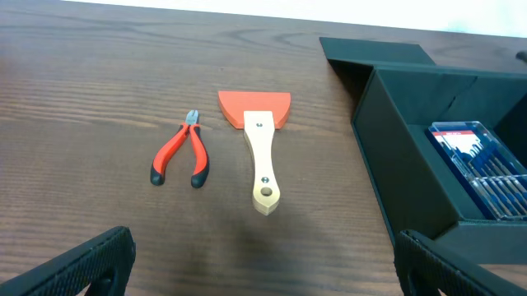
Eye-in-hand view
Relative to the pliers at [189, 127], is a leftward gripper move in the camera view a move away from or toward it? toward
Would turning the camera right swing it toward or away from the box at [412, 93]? toward
